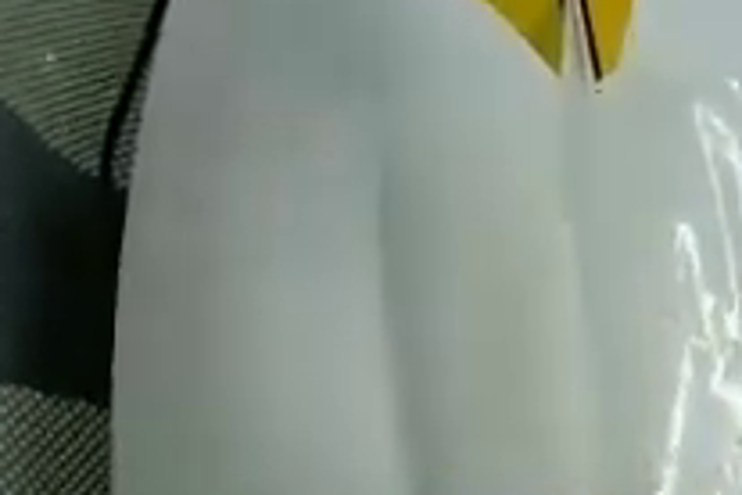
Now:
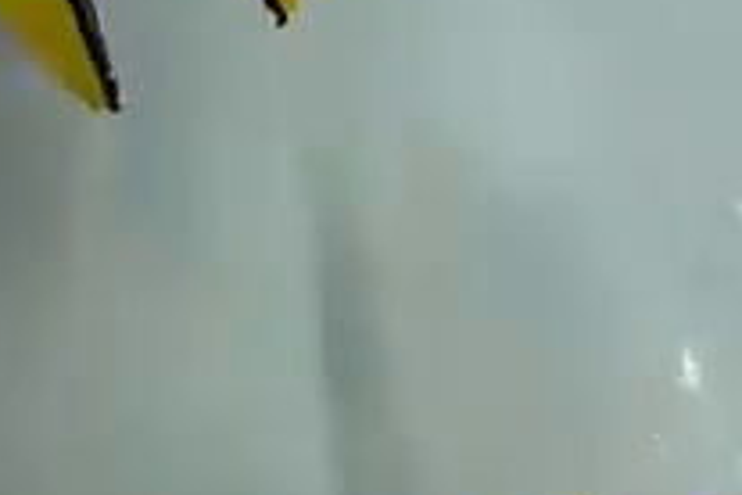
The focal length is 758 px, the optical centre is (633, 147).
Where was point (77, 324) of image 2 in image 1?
[350, 230]
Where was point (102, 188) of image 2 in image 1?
[360, 124]
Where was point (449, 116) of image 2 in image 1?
[643, 56]
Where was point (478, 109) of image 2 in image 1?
[665, 50]
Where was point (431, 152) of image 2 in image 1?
[632, 84]
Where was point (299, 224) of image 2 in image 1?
[532, 143]
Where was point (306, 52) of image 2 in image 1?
hidden
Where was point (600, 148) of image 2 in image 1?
out of view
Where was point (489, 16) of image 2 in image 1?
out of view
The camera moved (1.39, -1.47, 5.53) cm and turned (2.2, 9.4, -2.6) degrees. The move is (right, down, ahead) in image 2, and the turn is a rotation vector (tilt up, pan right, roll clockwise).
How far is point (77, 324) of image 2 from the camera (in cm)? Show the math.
Match in image 1: (350, 230)
Lens distortion: too large to triangulate
Depth ≈ 14.4 cm
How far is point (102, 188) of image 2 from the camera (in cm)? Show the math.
Match in image 1: (360, 124)
Lens distortion: too large to triangulate
Depth ≈ 16.7 cm
